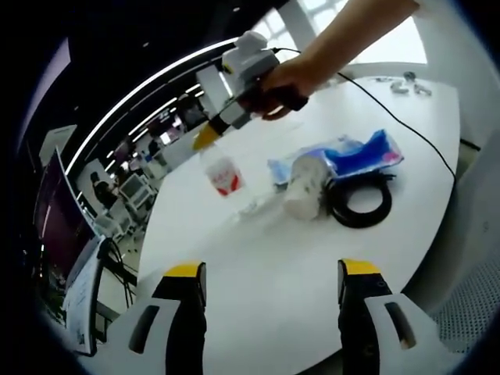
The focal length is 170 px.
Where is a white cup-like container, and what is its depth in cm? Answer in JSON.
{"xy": [306, 186], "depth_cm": 23.0}
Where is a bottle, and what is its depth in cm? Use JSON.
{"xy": [222, 173], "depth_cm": 26.2}
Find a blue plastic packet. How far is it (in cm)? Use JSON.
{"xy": [355, 152], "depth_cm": 25.3}
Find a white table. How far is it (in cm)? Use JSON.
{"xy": [266, 266], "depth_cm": 22.0}
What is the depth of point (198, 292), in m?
0.074
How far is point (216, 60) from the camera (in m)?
4.095
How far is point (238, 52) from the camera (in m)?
0.172
